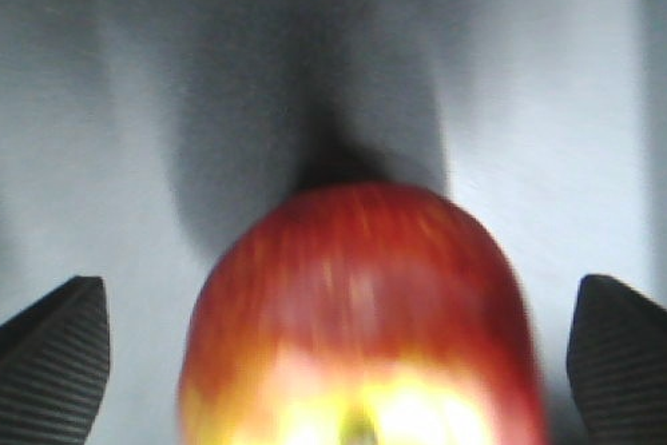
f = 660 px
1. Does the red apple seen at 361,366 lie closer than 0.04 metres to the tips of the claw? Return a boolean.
True
